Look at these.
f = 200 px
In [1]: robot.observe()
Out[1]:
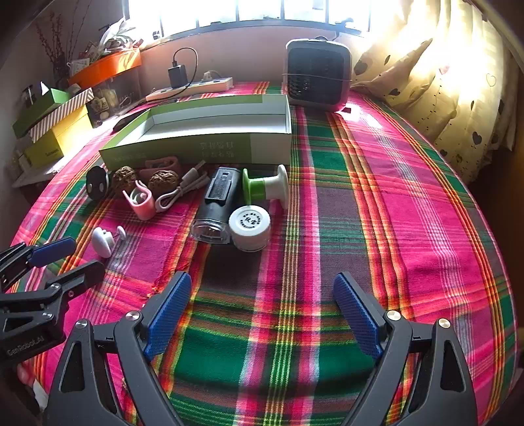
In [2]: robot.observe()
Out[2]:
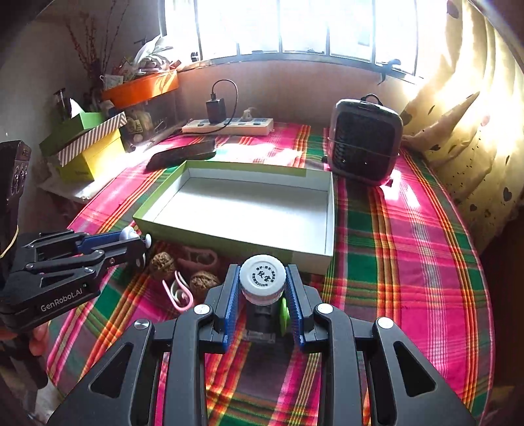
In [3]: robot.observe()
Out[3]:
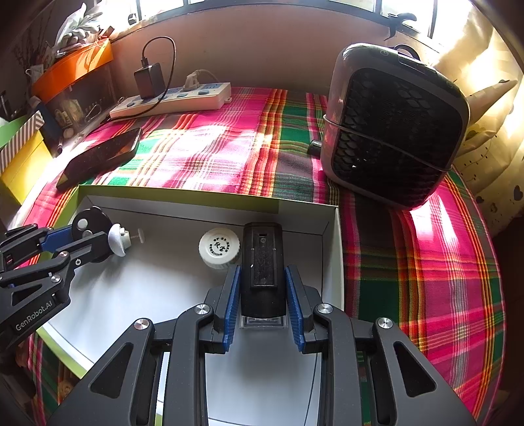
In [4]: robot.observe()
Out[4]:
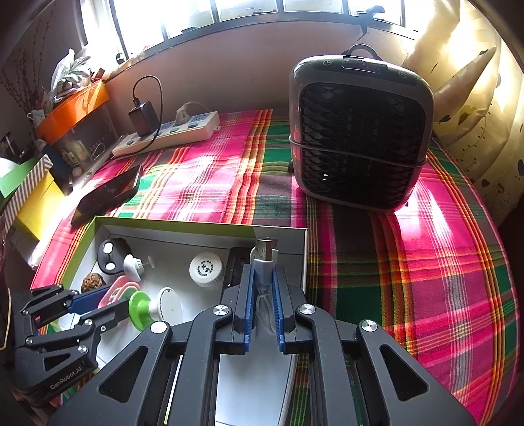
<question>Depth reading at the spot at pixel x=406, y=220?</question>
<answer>0.16 meters</answer>
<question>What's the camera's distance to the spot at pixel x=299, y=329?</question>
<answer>0.07 meters</answer>
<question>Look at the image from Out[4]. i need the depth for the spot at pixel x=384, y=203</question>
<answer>0.15 meters</answer>
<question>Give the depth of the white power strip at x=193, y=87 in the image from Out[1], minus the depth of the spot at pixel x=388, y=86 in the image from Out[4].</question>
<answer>0.34 meters</answer>
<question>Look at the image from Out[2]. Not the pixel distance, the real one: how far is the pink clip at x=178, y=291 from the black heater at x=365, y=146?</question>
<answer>0.31 meters</answer>
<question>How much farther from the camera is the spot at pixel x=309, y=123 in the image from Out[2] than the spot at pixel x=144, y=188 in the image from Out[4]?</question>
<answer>0.29 meters</answer>
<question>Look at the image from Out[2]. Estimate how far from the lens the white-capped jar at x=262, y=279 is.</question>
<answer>0.11 meters</answer>
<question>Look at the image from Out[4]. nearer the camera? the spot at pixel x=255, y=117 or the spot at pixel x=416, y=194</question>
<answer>The spot at pixel x=416, y=194</answer>
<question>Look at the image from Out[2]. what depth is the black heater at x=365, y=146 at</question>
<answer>0.26 meters</answer>
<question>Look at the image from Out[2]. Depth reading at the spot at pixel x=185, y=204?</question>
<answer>0.29 meters</answer>
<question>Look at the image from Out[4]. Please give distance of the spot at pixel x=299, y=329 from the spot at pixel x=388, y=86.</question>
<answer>0.15 meters</answer>
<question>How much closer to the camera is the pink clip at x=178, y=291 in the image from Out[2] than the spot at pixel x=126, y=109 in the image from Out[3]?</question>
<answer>0.10 meters</answer>
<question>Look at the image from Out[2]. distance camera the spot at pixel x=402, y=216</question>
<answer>0.25 meters</answer>
